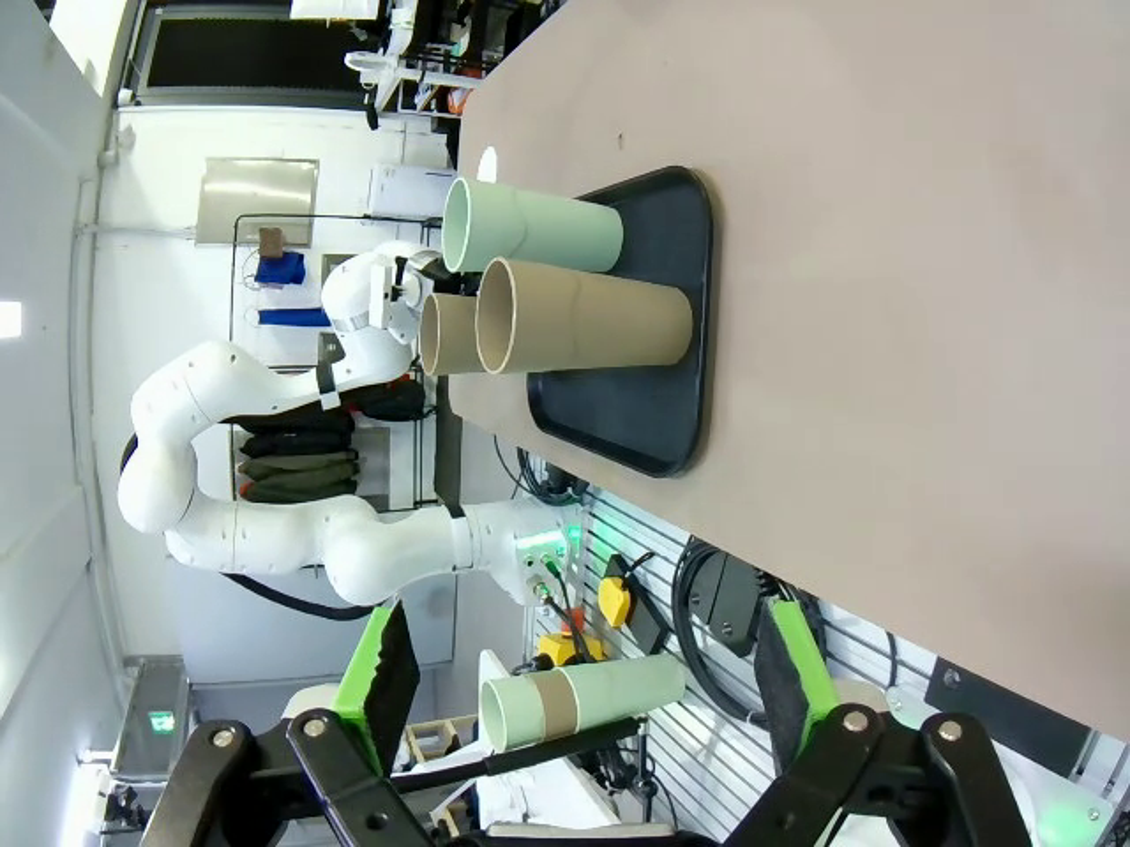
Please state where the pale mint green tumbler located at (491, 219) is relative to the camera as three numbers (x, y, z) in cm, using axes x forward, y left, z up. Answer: (51.7, 6.4, 18.7)
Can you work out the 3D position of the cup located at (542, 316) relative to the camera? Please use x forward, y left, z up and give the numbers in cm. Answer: (43.3, 1.7, 8.5)
